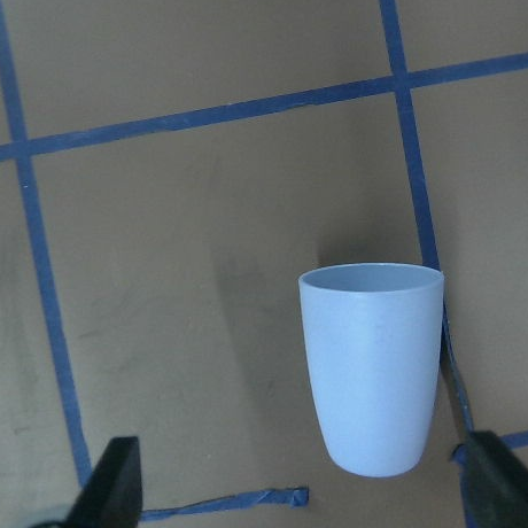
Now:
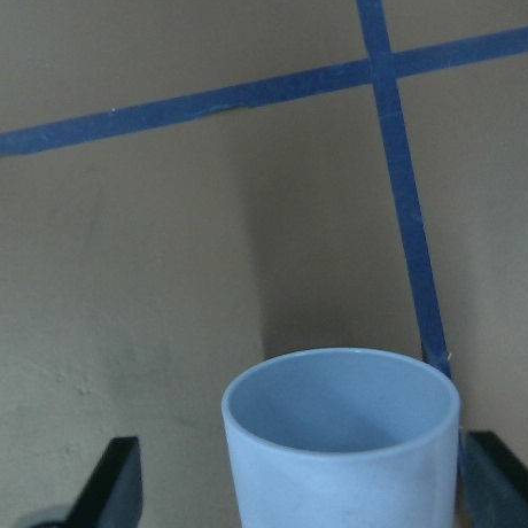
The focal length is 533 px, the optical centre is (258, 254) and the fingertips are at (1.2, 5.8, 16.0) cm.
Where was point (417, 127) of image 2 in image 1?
[423, 120]
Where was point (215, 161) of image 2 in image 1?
[293, 139]
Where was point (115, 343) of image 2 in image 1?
[223, 257]
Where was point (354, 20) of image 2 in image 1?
[383, 50]
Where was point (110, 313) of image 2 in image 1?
[221, 237]
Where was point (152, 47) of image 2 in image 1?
[255, 64]
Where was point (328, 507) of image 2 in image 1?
[365, 323]
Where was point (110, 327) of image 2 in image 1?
[220, 246]
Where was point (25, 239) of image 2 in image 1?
[170, 187]
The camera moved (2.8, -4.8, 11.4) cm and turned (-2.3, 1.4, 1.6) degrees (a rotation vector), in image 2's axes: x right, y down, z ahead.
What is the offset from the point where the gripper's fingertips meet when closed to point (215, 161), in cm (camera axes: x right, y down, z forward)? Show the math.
Match in image 1: (293, 139)
Lens distortion: small
Corrected for the turn = (293, 139) rotated by (2.3, -1.4, -1.6) degrees = (277, 116)
Disparity in x = 277 - 215 = 62 px
Pixels from centre = 277 - 258 = 19 px
Depth = (focal length * move right - pixels from centre * move ahead) / disparity = (533 * 2.8 - 19 * 11.4) / 62 = (1492.4 - 216.6) / 62 = 1275.8 / 62 = 20.6 cm
Right of the camera = (x - centre x) * depth / focal length = (215 - 258) * 20.6 / 533 = -1.7 cm
Down from the camera = (y - centre y) * depth / focal length = (161 - 254) * 20.6 / 533 = -3.6 cm
From the fingertips = (right, down, depth) - fingertips = (-1.7, -3.6, 20.6) - (1.2, 5.8, 16.0) = (-2.9, -9.4, 4.6) cm
Between the fingers? no
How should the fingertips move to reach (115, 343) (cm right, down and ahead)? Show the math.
Match in image 1: (223, 257)
Lens distortion: small
Corrected for the turn = (223, 257) rotated by (2.3, -1.4, -1.6) degrees = (210, 237)
Disparity in y = 237 - 343 = -106 px
Pixels from centre = 237 - 254 = -17 px
Depth = (focal length * move down - pixels from centre * move ahead) / disparity = (533 * (-4.8) - (-17) * 11.4) / (-106) = (-2558.4 - (-193.8)) / (-106) = -2364.6 / (-106) = 22.3 cm
Right of the camera = (x - centre x) * depth / focal length = (115 - 258) * 22.3 / 533 = -6.0 cm
Down from the camera = (y - centre y) * depth / focal length = (343 - 254) * 22.3 / 533 = 3.7 cm
From the fingertips = (right, down, depth) - fingertips = (-6.0, 3.7, 22.3) - (1.2, 5.8, 16.0) = (-7.2, -2.1, 6.3) cm
Between the fingers? no
